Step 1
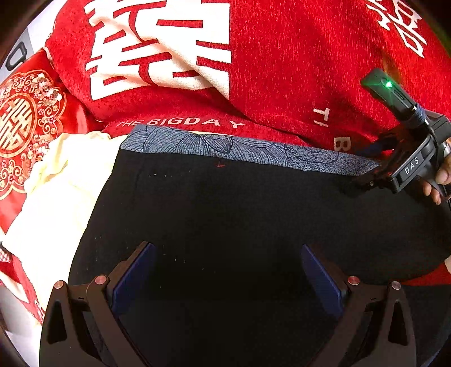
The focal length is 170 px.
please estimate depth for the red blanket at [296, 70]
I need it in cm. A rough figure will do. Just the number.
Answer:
22
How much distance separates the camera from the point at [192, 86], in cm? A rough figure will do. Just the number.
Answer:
25
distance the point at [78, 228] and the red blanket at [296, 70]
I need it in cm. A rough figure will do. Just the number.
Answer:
39
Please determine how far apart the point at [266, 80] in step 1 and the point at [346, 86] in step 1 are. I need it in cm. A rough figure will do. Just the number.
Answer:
14
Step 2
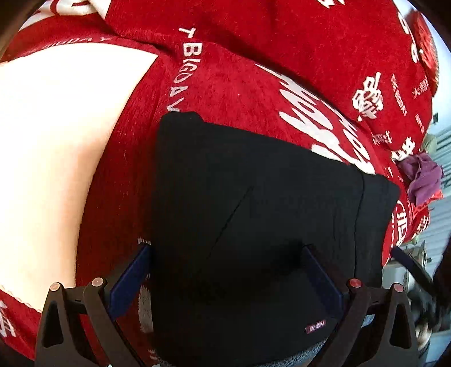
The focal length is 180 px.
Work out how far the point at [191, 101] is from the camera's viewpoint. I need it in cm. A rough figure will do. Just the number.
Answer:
21
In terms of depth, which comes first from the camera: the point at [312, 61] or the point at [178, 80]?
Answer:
point at [178, 80]
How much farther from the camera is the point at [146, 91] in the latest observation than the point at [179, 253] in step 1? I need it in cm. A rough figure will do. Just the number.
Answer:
5
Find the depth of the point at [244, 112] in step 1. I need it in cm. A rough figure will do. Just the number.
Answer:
27
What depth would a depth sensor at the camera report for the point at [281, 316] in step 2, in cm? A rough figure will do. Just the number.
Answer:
9
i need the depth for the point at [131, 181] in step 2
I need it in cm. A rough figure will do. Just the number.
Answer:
13
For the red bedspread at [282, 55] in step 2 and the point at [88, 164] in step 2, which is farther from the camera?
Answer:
red bedspread at [282, 55] in step 2
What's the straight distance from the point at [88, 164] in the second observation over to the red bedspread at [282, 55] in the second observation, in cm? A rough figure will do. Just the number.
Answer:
40
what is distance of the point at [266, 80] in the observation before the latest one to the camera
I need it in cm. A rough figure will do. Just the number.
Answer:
24
